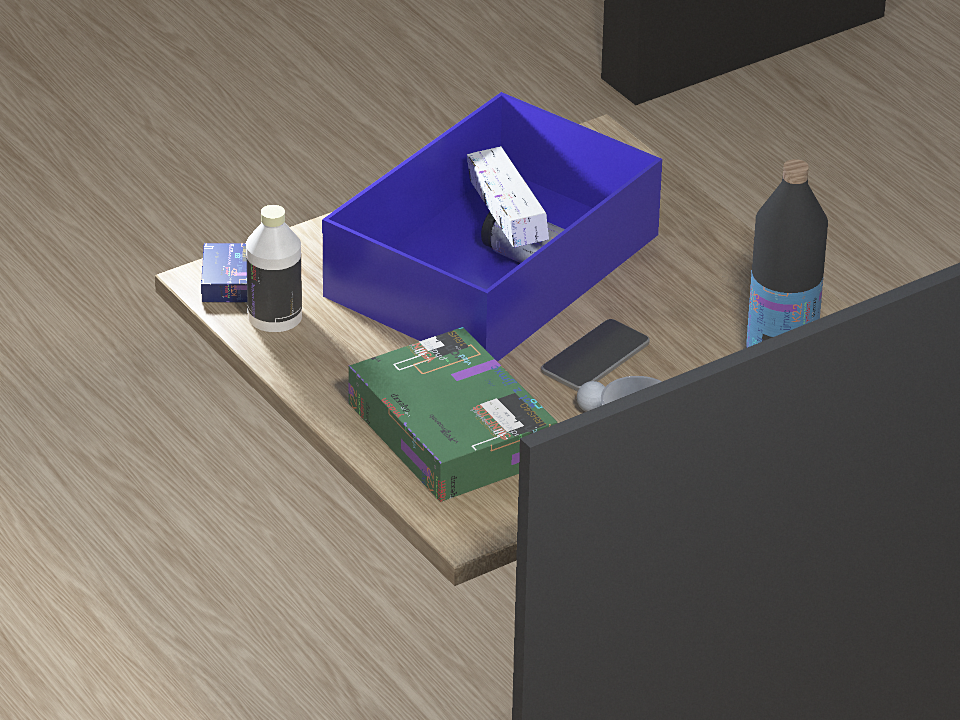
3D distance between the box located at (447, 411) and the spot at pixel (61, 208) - 1.86 m
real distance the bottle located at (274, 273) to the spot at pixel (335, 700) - 0.82 m
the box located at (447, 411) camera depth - 4.49 m
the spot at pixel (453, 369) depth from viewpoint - 4.55 m
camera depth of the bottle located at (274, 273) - 4.66 m
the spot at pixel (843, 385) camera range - 4.32 m
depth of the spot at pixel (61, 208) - 6.19 m
